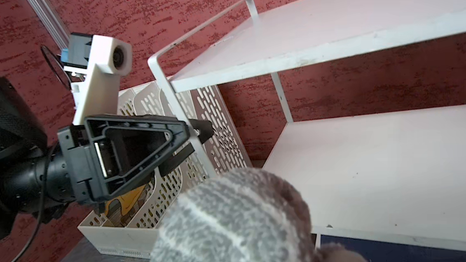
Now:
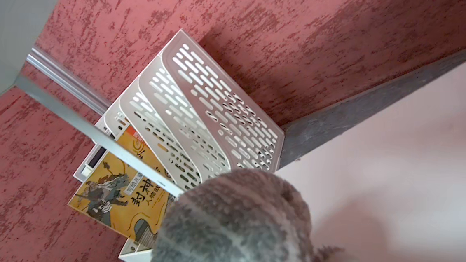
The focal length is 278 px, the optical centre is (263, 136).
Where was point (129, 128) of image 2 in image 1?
hidden
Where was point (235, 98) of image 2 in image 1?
[228, 129]
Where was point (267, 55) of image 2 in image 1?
[260, 106]
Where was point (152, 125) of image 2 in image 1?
hidden
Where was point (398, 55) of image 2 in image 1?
hidden
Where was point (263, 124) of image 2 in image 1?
[240, 155]
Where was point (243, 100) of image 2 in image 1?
[232, 133]
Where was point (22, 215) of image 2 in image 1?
out of view
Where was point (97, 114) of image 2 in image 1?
hidden
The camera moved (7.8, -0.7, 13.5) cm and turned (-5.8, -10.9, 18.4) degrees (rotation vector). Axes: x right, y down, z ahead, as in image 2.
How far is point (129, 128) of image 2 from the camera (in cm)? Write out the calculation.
In image 1: hidden, so can't triangulate
Estimated depth ≈ 51.7 cm
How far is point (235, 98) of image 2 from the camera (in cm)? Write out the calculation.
In image 1: (228, 129)
Lens distortion: small
Without the rotation = (228, 129) rotated by (5.8, 10.9, -18.4) degrees = (275, 104)
Parallax in x = 275 - 235 = 40 px
Pixels from centre = 275 - 263 = 12 px
Depth = (focal length * move right - pixels from centre * move ahead) / parallax = (278 * 7.8 - 12 * 13.5) / 40 = (2168.4 - 162) / 40 = 2006.4 / 40 = 50.2 cm
